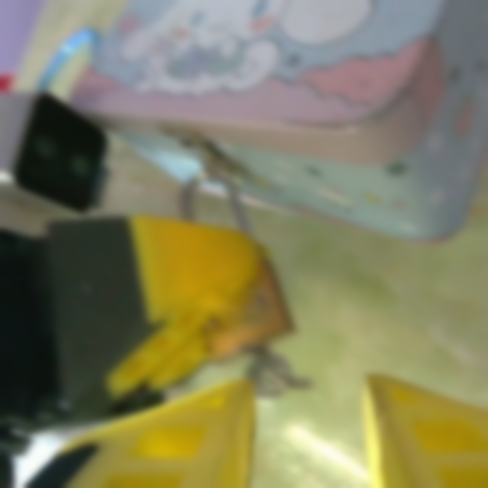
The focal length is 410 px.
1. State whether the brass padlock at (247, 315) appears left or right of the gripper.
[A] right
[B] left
[B]
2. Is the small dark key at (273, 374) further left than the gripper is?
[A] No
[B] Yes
[B]
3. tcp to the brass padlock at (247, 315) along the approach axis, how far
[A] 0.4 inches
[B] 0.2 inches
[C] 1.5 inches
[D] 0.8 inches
[C]
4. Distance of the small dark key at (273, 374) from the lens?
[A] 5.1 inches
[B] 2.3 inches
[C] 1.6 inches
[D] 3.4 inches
[A]
